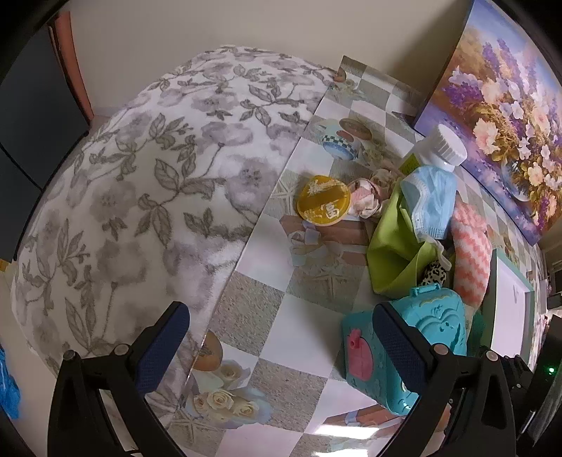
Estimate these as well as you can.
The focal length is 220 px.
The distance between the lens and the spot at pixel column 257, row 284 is 18 centimetres.
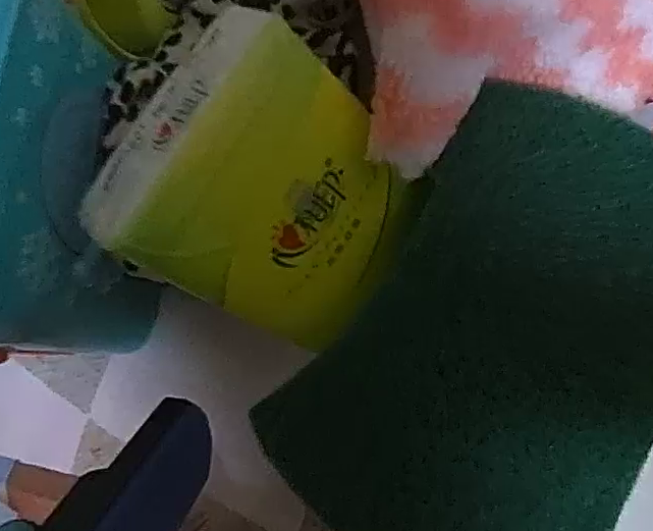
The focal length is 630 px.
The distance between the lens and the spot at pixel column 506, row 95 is 10 centimetres.
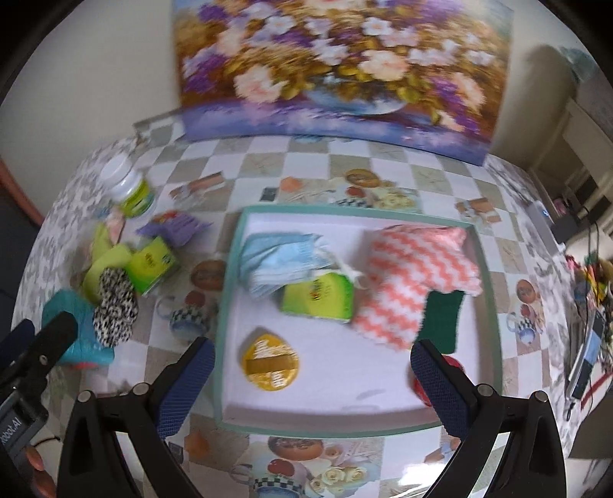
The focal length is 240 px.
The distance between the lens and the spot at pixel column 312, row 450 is 18 centimetres.
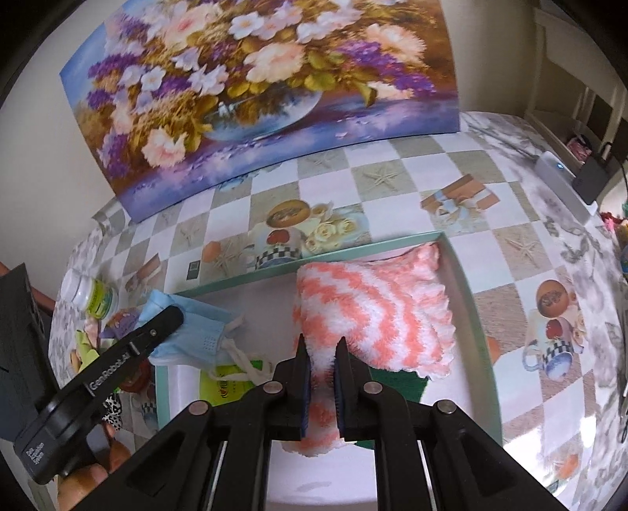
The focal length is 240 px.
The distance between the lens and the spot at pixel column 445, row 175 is 24 centimetres.
